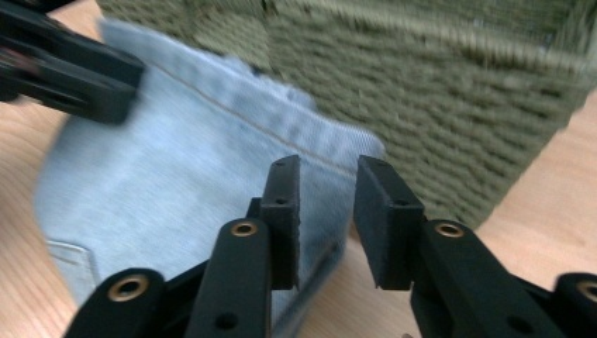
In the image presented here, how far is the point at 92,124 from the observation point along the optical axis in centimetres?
16.3

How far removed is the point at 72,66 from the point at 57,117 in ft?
0.69

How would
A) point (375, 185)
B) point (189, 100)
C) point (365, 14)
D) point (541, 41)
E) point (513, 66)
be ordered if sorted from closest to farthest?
point (375, 185), point (513, 66), point (365, 14), point (189, 100), point (541, 41)

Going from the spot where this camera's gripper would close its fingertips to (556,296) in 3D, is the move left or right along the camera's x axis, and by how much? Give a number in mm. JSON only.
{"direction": "right", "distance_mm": 41}

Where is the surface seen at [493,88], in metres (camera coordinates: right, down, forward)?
(0.080, -0.033, 0.125)

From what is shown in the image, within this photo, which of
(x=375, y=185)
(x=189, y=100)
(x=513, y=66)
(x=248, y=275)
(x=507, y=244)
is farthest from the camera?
(x=507, y=244)

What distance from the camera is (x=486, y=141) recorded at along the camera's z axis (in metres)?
0.14

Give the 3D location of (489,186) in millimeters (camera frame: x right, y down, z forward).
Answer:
(98, 9, 155)

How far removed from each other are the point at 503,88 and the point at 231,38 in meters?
0.16

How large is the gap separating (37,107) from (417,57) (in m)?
0.37

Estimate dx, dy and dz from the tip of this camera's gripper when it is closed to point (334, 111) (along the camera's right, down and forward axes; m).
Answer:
(0.014, -0.042, 0.077)

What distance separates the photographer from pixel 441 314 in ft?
0.21

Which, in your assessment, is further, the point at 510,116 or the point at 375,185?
the point at 510,116

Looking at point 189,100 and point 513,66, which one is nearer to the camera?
point 513,66

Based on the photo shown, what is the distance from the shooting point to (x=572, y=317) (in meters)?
0.06

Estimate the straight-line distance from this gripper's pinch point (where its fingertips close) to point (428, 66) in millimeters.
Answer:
75

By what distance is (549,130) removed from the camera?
4.74 inches

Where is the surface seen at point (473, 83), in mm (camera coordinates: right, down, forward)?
(74, -36, 128)

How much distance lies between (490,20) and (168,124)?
0.961 feet

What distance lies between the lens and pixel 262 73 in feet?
0.68

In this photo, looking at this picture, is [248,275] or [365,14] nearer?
[248,275]

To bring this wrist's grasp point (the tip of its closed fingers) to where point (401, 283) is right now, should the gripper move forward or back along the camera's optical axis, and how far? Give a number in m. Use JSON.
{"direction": "back", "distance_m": 0.032}

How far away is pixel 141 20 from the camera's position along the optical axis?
26.1 centimetres

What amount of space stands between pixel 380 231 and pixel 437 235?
1.5 centimetres

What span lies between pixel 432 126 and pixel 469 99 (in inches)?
0.90

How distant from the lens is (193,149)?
156 mm

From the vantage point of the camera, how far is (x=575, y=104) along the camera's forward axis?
11.1 centimetres
